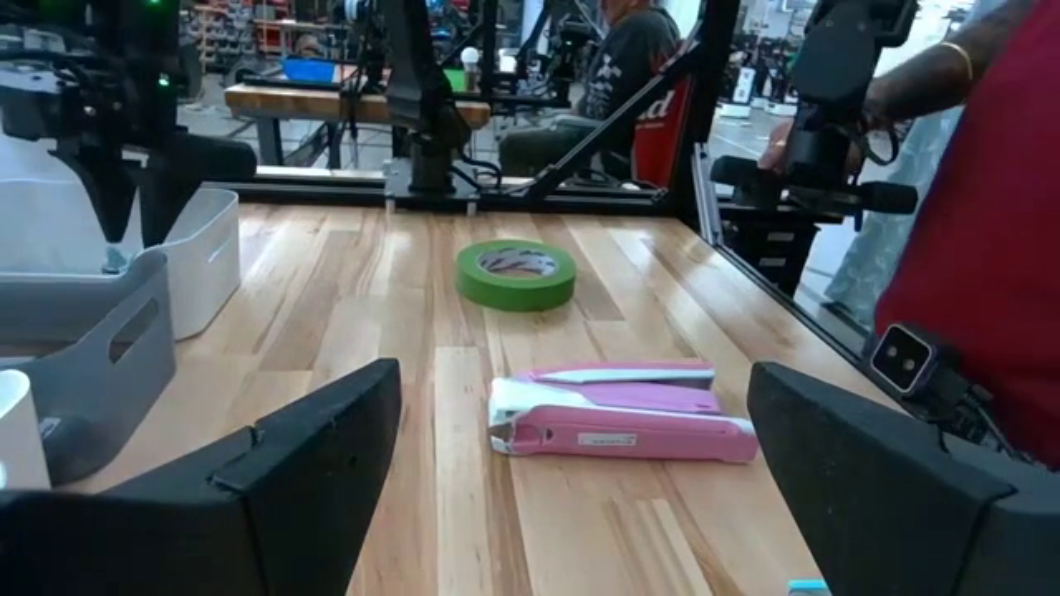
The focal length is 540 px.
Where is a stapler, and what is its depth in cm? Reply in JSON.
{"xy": [608, 411], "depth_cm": 33.2}
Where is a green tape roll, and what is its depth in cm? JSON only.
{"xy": [517, 273], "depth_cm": 54.7}
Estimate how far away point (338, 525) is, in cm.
7.8
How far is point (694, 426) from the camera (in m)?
0.337
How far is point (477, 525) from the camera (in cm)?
28.8
